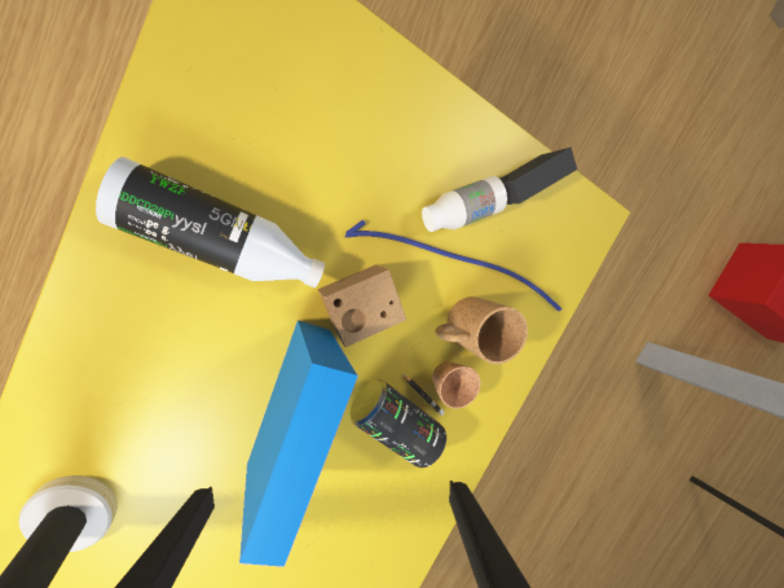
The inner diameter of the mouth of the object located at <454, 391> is 6 cm.
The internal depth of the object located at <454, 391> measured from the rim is 4 cm.
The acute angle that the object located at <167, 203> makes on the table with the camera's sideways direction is 25°.
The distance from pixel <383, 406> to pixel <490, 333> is 19 cm.
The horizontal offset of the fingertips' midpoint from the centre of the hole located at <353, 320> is 8 cm.
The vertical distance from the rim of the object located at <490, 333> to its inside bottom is 7 cm.
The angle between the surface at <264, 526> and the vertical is 90°.
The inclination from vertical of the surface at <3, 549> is 90°.
